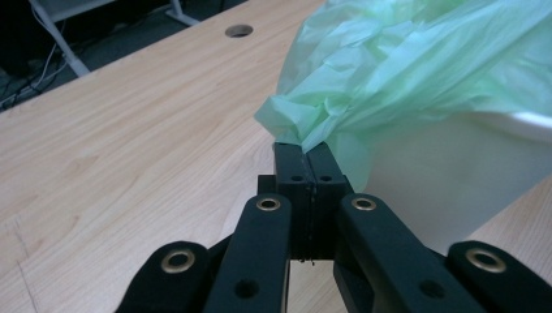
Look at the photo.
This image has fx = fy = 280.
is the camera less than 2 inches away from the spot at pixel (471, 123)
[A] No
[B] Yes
[A]
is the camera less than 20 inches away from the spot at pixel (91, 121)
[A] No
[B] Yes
[B]
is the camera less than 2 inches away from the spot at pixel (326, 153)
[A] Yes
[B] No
[B]
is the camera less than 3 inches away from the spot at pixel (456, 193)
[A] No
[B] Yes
[A]
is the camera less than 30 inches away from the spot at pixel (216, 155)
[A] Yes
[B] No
[A]
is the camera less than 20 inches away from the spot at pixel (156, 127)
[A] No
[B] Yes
[B]
